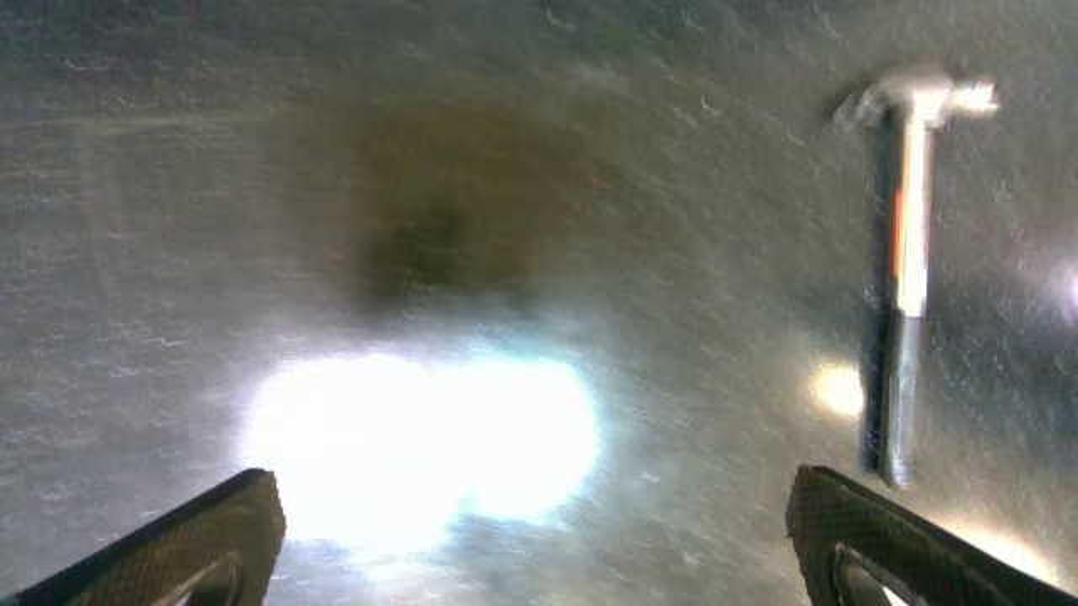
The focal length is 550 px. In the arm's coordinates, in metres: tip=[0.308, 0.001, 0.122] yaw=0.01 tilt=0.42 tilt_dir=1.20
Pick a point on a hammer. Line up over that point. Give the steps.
Hammer: pixel (898, 276)
Going straight down, the gripper lands at: (490, 354)
Error right in the image ≈ 0.178 m
Error up in the image ≈ 0.033 m
Image right, in the arm's axes = (cos(yaw), sin(yaw)) = (cos(0.01), sin(0.01)) = (1.000, 0.010)
Image up, in the arm's axes = (-sin(yaw), cos(yaw)) = (-0.010, 1.000)
Move = error right · image right + error up · image up = 0.178 · (1.000, 0.010) + 0.033 · (-0.010, 1.000) = (0.178, 0.035) m
Goal = tip + move = (0.308, 0.001) + (0.178, 0.035) = (0.486, 0.036) m
Distance to move = √(0.178² + 0.035²) = 0.181 m
Lined up to begin with (within 0.02 m)? 0.181 ≥ 0.02, so no
